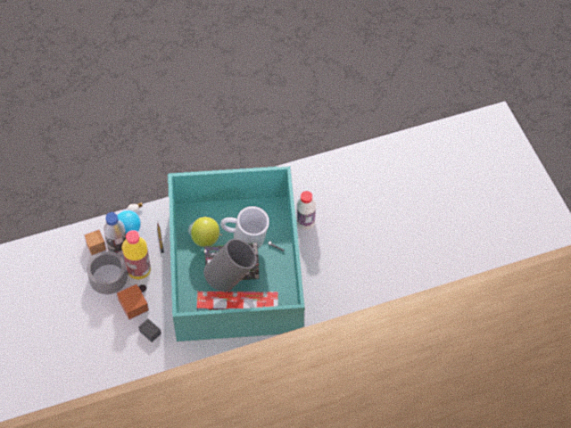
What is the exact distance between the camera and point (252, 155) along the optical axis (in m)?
4.142

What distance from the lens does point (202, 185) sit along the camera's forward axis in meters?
3.025

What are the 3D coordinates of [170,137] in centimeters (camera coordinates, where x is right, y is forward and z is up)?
(-39.2, 418.5, 26.1)

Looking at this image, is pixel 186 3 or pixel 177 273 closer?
pixel 177 273

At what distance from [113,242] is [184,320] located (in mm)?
290

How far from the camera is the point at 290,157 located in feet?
13.574

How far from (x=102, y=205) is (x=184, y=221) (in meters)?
1.040

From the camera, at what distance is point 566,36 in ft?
14.586

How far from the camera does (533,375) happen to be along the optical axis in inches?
115.62

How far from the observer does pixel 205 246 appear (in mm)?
2899

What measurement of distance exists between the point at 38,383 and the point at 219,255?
50.7cm

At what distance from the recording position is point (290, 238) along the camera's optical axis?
302.0cm

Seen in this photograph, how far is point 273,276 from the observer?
2.958 m

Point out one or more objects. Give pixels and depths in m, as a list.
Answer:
- block (95,242): 2.971 m
- mug (249,226): 2.982 m

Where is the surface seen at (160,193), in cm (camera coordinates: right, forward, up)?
(-41.5, 405.3, 6.6)

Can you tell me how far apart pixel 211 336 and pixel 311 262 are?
319 mm

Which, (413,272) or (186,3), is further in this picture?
(186,3)
